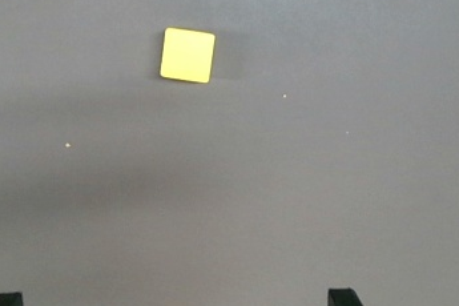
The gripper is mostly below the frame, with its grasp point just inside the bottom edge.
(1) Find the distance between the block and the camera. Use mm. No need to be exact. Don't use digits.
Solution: five hundred twelve millimetres
